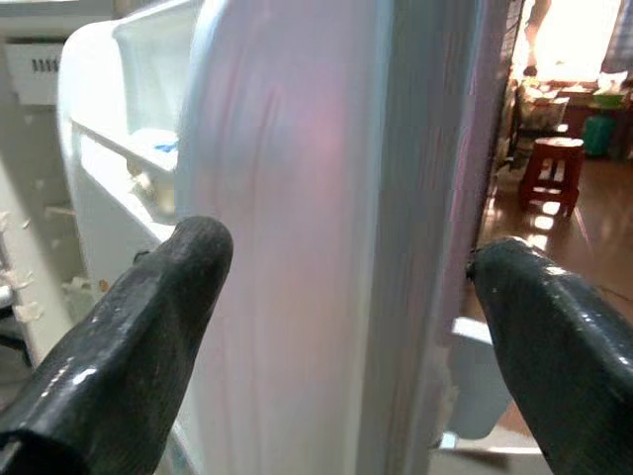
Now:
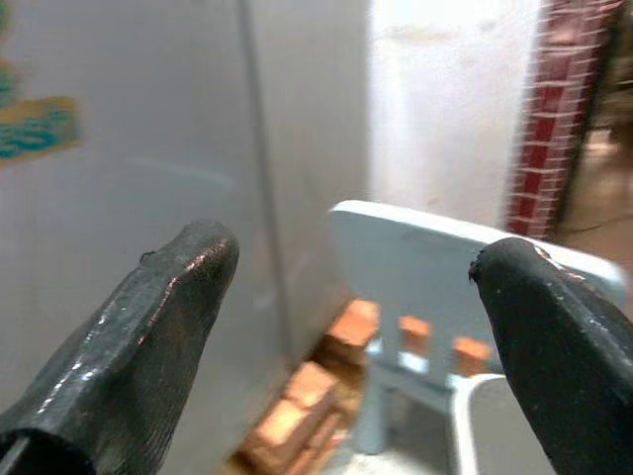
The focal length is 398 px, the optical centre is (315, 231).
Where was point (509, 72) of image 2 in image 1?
hidden
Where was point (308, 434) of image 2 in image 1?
out of view
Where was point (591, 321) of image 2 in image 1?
on the gripper
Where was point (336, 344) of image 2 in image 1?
hidden
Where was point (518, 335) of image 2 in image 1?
on the gripper
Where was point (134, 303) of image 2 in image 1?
on the gripper
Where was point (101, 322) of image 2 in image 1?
on the gripper
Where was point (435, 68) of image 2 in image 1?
hidden
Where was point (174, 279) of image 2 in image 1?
on the gripper
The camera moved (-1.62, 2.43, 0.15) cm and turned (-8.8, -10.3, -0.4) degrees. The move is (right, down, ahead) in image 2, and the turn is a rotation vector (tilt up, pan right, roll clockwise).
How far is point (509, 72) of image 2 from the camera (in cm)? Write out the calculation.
Same point in image 1: hidden, so can't triangulate
Estimated depth: about 69.2 cm
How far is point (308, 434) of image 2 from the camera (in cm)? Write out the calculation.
Same point in image 1: out of view, so can't triangulate
Estimated depth: about 78.6 cm
